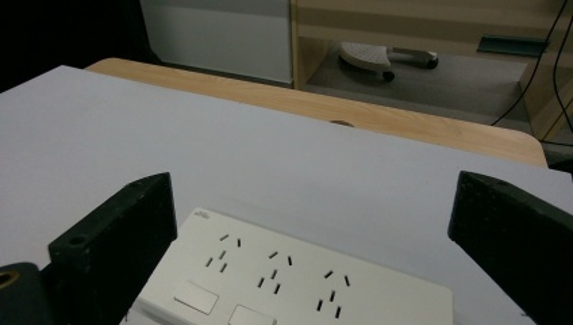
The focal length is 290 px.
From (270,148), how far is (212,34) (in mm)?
1349

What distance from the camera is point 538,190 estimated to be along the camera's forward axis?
0.292 meters

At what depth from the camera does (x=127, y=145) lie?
1.221 feet

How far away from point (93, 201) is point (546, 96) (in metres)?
1.647

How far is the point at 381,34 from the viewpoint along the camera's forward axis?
1240 mm

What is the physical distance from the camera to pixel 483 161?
0.324 meters

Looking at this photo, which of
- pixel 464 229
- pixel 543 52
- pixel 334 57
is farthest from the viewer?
pixel 334 57

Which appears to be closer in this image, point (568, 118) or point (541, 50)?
point (541, 50)

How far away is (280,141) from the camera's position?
1.201 ft

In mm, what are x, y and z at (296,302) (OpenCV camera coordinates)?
(7, 95, 198)

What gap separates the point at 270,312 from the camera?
0.194 meters

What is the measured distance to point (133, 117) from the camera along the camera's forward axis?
0.418 meters

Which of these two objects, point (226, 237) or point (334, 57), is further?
point (334, 57)

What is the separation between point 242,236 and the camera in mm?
239

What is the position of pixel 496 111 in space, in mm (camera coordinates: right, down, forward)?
(1035, -248, 1432)

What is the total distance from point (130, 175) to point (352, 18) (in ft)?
3.914

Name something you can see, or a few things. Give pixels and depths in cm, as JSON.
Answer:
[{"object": "power strip", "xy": [291, 285], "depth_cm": 20.7}]

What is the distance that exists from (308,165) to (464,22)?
1.142m
